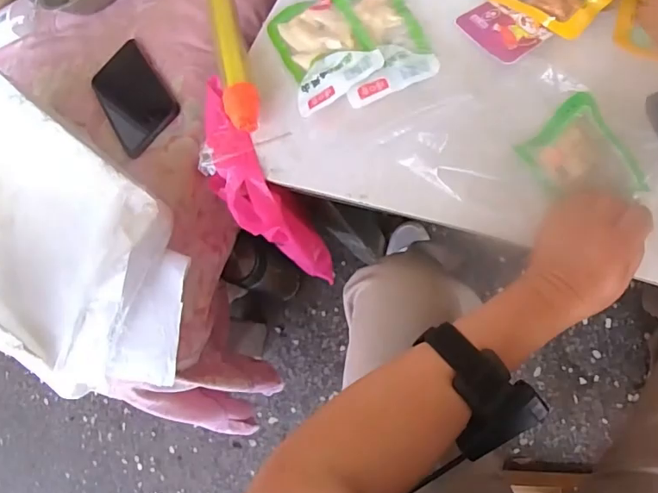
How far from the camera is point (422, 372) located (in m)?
0.32

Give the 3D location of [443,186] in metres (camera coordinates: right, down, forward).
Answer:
(0.089, -0.047, 0.408)

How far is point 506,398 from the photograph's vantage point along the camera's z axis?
33.8cm

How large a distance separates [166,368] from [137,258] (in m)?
0.12

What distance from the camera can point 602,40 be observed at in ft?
1.33

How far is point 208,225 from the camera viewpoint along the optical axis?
60.1cm

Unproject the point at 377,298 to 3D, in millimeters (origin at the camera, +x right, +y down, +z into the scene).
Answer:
(40, 43, 433)

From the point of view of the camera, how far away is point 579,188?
367 mm

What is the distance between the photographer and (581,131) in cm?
36.5

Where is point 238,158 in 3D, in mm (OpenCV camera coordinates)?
(-83, -77, 464)

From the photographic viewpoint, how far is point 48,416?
106.0 cm

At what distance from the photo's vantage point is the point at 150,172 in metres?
0.54

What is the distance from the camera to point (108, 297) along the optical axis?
443 millimetres
